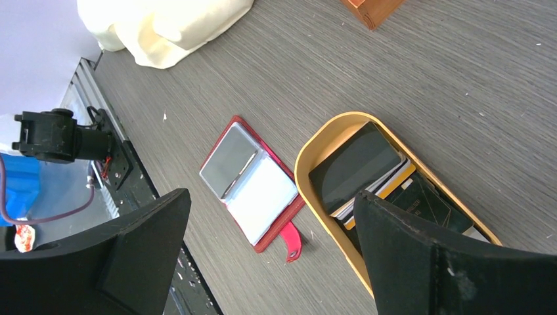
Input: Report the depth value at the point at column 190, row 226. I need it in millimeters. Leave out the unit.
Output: 432
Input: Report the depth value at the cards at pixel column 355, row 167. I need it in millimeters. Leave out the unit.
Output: 267
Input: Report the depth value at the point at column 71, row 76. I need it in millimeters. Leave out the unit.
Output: 741
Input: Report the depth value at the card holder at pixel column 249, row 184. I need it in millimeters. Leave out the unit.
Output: 362
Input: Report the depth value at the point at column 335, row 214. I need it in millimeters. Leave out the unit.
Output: 271
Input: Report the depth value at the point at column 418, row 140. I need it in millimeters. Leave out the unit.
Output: 264
